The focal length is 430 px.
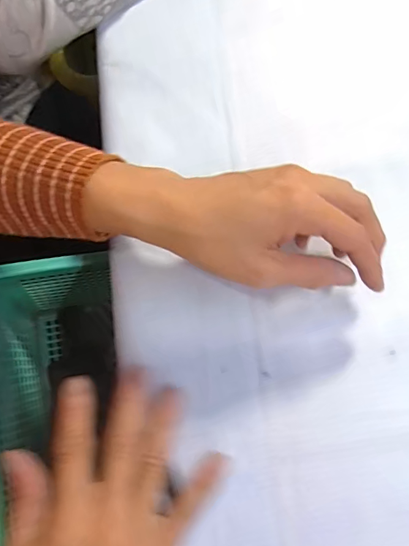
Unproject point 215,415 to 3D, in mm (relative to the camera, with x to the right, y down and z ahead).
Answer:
(8, 90, 273)

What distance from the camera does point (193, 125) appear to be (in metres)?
0.33

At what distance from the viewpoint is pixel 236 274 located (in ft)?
0.77

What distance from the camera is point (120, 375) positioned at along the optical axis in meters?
0.28

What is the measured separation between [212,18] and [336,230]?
22.7 cm

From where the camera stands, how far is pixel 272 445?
26.6 centimetres

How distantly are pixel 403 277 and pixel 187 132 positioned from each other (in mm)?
190

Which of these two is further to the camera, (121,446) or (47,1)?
(47,1)

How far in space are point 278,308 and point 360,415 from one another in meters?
0.08

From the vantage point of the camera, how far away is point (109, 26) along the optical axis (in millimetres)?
351

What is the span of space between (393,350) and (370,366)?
19 millimetres

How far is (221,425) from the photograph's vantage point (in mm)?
271

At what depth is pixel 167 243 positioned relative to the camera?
0.24 m

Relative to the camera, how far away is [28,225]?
282 millimetres

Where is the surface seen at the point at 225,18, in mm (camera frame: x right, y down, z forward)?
(18, -204, 346)

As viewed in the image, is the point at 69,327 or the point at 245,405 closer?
the point at 245,405

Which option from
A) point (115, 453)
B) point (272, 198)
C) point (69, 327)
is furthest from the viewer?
point (69, 327)

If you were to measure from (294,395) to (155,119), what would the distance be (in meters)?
0.22

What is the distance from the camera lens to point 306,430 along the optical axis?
266 mm

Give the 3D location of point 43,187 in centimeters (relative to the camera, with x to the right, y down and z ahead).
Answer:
(-8.8, -4.7, 24.8)

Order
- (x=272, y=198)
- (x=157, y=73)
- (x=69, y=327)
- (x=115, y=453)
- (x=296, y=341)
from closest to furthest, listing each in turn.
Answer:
(x=272, y=198), (x=115, y=453), (x=296, y=341), (x=157, y=73), (x=69, y=327)

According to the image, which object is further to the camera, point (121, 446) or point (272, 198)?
point (121, 446)

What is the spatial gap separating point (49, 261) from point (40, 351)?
128mm
